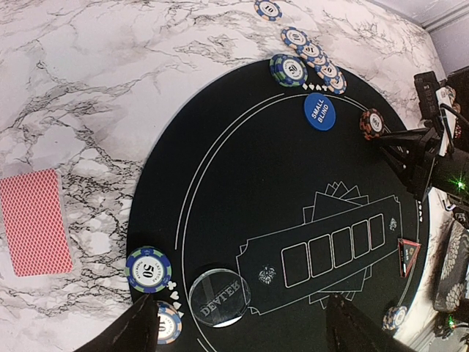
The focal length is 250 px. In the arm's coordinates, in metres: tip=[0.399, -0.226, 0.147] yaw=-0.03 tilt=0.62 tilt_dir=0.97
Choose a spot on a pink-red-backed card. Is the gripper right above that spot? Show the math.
Pink-red-backed card: pixel (30, 198)
Where the gripper would land: (189, 250)
Error right in the picture ≈ -0.145 m
Error up in the picture ≈ 0.047 m
Picture right, in the arm's axes = (cos(yaw), sin(yaw)) = (cos(-0.03), sin(-0.03)) = (1.000, -0.030)
Picture up, in the arm's axes = (-sin(yaw), cos(yaw)) = (0.030, 1.000)
Move = error right × picture right + error up × picture up = -0.145 × (1.000, -0.030) + 0.047 × (0.030, 1.000) = (-0.144, 0.051) m
Goal = tip + move = (0.399, -0.226) + (-0.144, 0.051) = (0.255, -0.175) m
Length of the move = √((-0.144)² + 0.051²) = 0.153 m
Lined up (within 0.02 m)? 0.153 ≥ 0.02, so no
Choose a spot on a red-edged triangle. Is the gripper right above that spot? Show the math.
Red-edged triangle: pixel (409, 248)
Where the gripper would land: (189, 250)
Error right in the picture ≈ 0.338 m
Error up in the picture ≈ -0.042 m
Picture right, in the arm's axes = (cos(yaw), sin(yaw)) = (cos(-0.03), sin(-0.03)) = (1.000, -0.030)
Picture up, in the arm's axes = (-sin(yaw), cos(yaw)) = (0.030, 1.000)
Move = error right × picture right + error up × picture up = 0.338 × (1.000, -0.030) + (-0.042) × (0.030, 1.000) = (0.337, -0.052) m
Goal = tip + move = (0.399, -0.226) + (0.337, -0.052) = (0.736, -0.278) m
Length of the move = √(0.337² + (-0.052)²) = 0.341 m
Lined up (within 0.02 m)? 0.341 ≥ 0.02, so no
